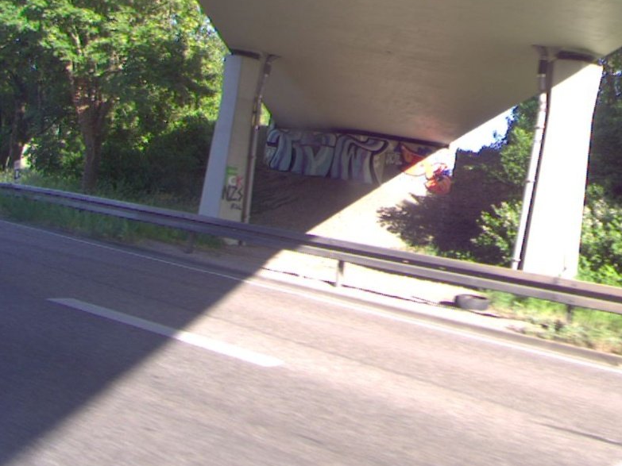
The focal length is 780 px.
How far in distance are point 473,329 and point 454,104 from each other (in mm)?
14470

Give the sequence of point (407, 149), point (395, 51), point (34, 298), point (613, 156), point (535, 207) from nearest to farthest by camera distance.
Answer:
point (34, 298)
point (535, 207)
point (395, 51)
point (613, 156)
point (407, 149)

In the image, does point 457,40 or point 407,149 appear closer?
point 457,40

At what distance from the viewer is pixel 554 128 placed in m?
14.5

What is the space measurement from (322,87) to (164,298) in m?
15.6

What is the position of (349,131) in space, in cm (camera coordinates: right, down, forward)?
(183, -444, 3566)

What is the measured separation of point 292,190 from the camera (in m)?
35.5

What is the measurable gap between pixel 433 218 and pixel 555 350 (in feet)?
80.0

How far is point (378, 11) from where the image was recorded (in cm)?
1422

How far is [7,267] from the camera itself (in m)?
10.9

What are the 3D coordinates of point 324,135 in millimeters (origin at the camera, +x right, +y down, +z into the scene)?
(717, -4347, 36651)

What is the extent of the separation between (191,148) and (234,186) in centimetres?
1678

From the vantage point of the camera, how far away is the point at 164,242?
17.1 m

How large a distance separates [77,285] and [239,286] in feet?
8.92

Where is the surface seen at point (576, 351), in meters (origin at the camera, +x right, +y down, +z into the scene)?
(3.06, 1.33, 8.75)

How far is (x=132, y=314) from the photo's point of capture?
27.6 feet

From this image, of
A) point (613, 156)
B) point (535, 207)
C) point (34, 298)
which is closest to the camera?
point (34, 298)

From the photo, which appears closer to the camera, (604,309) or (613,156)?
(604,309)

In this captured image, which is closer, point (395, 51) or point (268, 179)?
point (395, 51)

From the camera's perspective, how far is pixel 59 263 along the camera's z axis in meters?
12.1

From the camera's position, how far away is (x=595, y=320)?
34.8 ft

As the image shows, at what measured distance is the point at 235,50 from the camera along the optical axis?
20505 millimetres

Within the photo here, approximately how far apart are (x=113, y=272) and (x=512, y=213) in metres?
17.7
